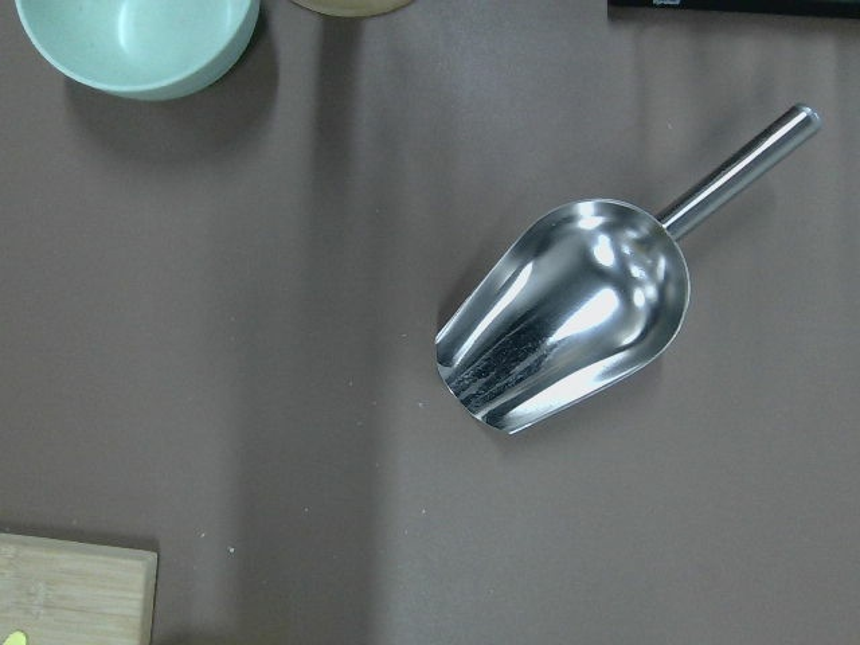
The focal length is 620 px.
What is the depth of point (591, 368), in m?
0.344
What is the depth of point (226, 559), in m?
0.375
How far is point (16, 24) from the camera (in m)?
0.396
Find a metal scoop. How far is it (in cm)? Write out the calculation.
Location: (583, 301)
Opposite edges: (582, 202), (685, 305)
Span in pixels = sqrt((685 - 582)^2 + (305 - 202)^2) = 146 px
True span: about 7.8 cm
Depth = focal length * true span / span in pixels = 620 * 7.8 / 146 = 33.1 cm
